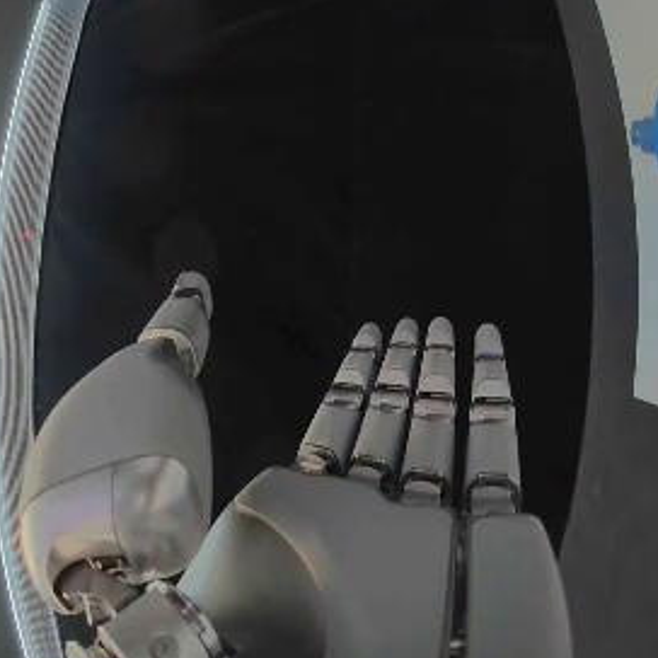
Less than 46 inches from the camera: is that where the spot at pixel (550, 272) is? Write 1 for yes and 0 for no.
1
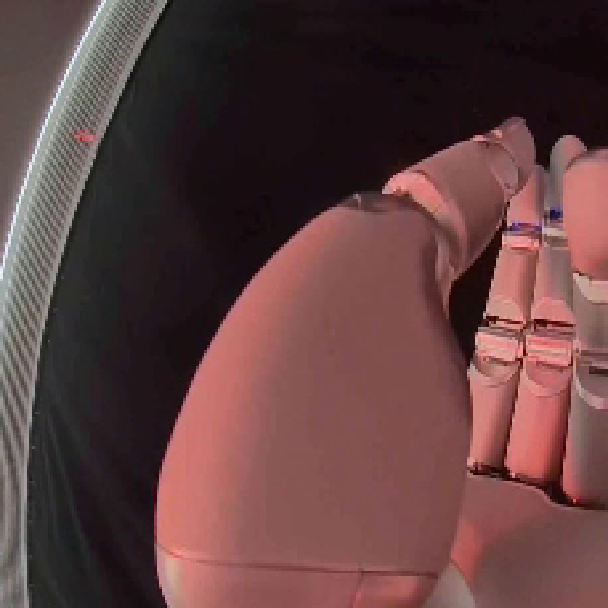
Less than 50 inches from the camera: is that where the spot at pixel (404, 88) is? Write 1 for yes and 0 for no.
1
